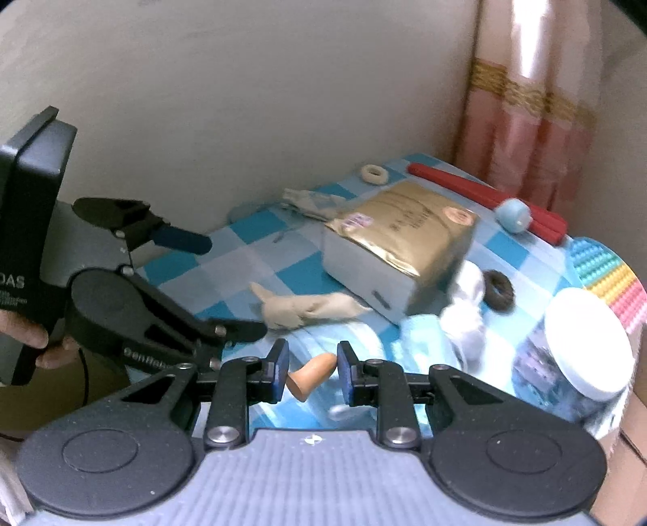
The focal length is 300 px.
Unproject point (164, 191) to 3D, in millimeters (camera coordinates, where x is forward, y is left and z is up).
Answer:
(270, 152, 87)

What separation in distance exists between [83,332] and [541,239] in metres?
0.49

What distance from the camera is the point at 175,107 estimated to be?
22.3cm

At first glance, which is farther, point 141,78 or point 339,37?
point 339,37

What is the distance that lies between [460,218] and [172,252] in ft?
0.98

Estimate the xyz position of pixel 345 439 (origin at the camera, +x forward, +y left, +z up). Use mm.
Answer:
(61, -7, -36)

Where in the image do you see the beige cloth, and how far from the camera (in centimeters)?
(303, 310), 22.4 centimeters

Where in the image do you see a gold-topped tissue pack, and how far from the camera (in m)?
(400,247), 0.222 m

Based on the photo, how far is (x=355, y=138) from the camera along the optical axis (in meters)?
0.40

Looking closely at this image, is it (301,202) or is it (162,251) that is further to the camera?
(301,202)

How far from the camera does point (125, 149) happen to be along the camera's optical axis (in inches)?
8.47

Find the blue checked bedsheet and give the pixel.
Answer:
(259,263)

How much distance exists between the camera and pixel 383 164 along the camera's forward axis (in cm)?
46.7

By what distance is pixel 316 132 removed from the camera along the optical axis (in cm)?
34.9

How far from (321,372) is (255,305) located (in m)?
0.13

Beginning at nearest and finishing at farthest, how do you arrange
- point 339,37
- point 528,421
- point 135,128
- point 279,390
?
point 528,421
point 279,390
point 135,128
point 339,37

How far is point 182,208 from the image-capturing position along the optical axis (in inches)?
11.61

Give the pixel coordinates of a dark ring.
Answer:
(498,290)

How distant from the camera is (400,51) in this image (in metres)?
0.34

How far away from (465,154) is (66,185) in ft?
2.28

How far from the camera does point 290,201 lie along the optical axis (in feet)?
1.13
